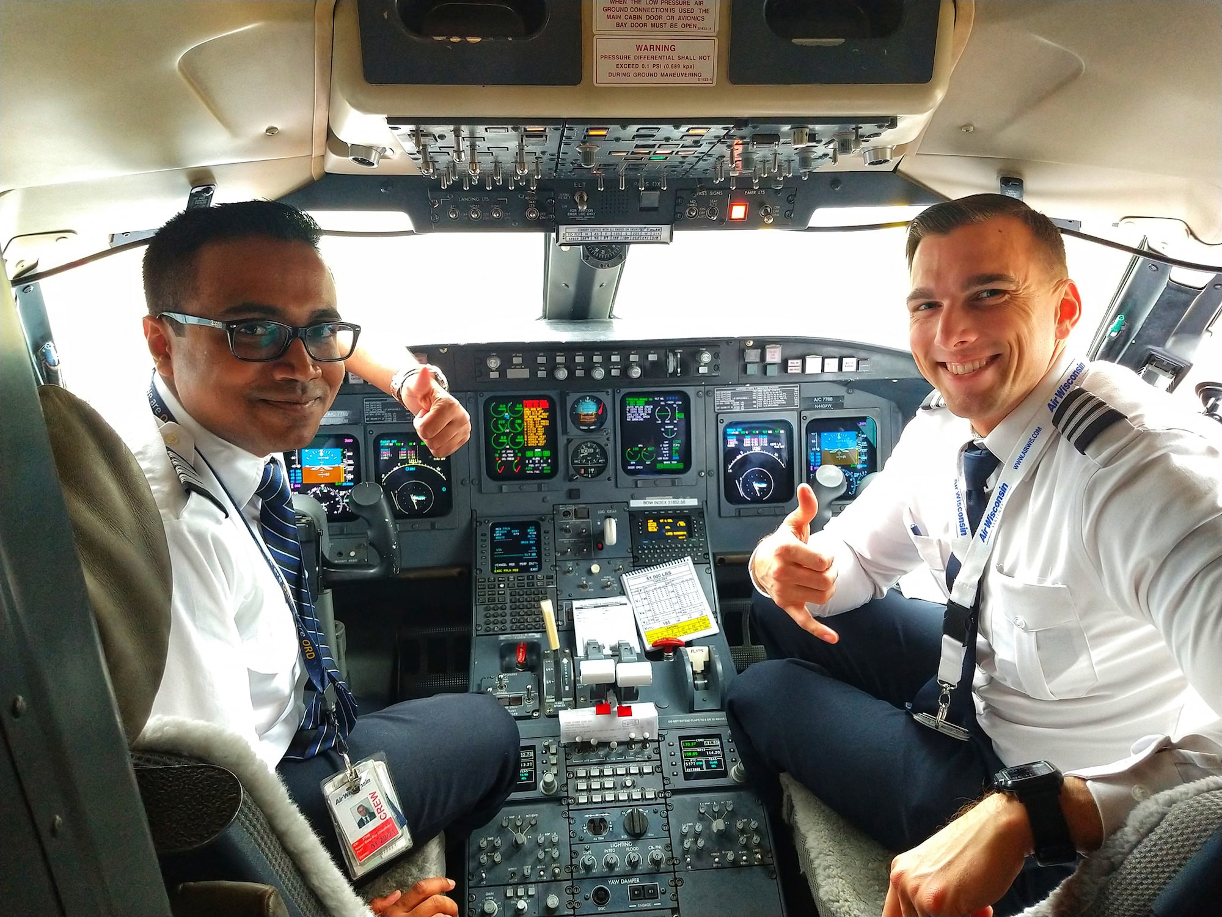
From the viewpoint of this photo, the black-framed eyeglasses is 83.2 centimeters away.
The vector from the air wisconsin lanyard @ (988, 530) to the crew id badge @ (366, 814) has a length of 61.7 centimeters.
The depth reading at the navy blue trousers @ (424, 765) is 92.8 centimeters.
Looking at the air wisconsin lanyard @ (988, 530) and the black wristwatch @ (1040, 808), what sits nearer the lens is the black wristwatch.
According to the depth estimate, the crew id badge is 84.6 centimeters from the camera.
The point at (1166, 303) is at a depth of 126.9 centimeters.
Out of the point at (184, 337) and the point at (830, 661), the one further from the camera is the point at (830, 661).
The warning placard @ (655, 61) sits 76.6 centimeters from the camera.
